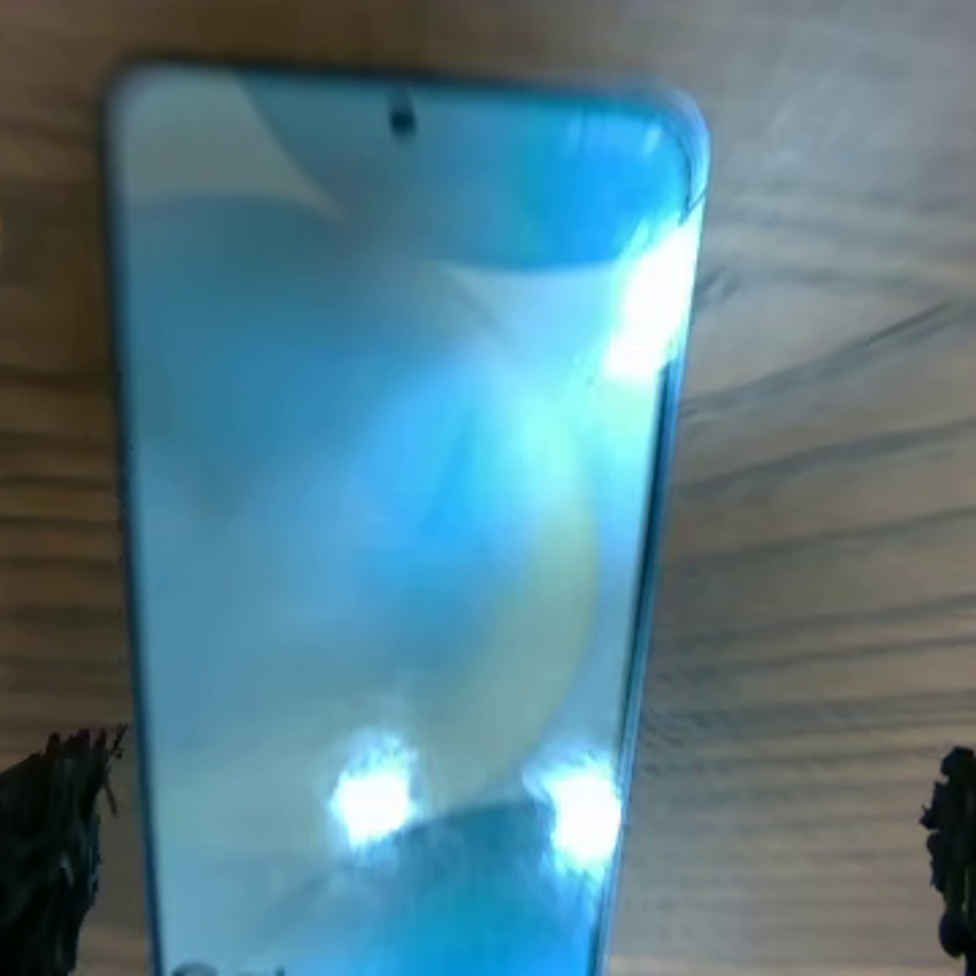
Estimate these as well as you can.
Prompt: How far off is the phone at pixel 405,242 from the hand's fingertips (mm)? Just the number.
Response: 69

